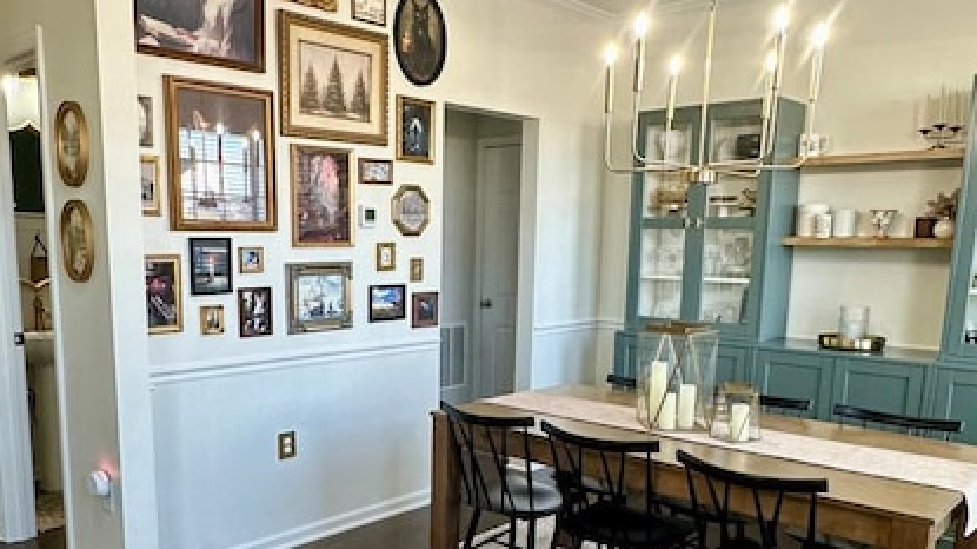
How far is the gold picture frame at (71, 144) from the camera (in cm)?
295.9
